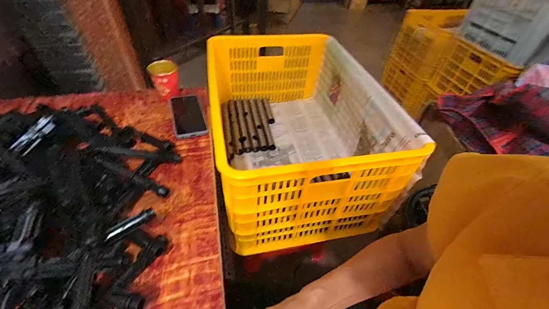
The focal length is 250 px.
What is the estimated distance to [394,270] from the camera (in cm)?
35.3

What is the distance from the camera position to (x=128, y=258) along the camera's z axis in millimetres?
381

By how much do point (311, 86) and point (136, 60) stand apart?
1226 millimetres

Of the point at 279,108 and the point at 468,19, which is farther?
the point at 468,19

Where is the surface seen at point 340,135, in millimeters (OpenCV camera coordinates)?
(218, -64, 830)

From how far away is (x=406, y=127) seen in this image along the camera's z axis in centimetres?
53.3

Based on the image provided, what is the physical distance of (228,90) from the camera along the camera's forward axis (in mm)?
945

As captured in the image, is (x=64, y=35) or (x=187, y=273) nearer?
(x=187, y=273)

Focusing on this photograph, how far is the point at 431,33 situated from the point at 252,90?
1332 millimetres

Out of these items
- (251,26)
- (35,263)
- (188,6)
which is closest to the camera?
(35,263)

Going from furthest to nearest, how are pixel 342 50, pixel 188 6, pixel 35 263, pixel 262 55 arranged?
pixel 188 6
pixel 262 55
pixel 342 50
pixel 35 263

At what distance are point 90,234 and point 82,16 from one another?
1.442m

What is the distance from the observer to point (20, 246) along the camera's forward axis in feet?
1.039

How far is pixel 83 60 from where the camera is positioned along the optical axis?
141.6cm

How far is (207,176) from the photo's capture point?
0.523 m

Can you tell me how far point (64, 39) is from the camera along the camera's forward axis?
1.321 meters

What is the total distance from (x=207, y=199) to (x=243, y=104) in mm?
554

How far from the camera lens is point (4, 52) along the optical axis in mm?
1214

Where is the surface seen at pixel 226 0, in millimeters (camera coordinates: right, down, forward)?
(-383, -1236, 2013)

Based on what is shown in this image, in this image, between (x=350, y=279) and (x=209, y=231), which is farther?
(x=209, y=231)

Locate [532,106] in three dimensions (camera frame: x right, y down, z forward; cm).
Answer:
(70.2, -13.1, 68.1)

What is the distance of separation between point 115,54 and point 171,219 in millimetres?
1454

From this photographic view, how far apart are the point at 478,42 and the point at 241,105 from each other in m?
1.194
